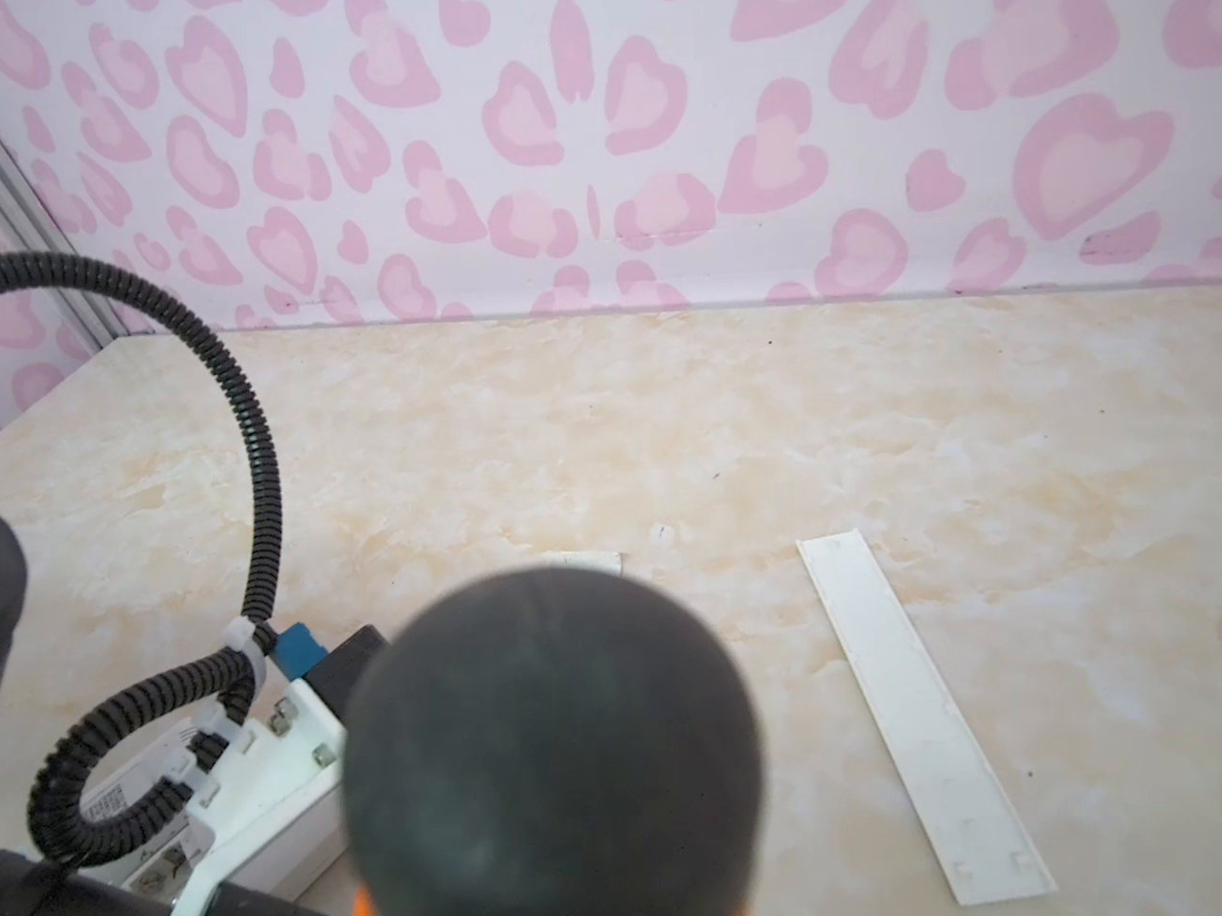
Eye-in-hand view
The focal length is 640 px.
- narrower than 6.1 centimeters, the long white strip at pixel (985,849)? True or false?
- True
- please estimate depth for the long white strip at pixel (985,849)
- 208 millimeters.
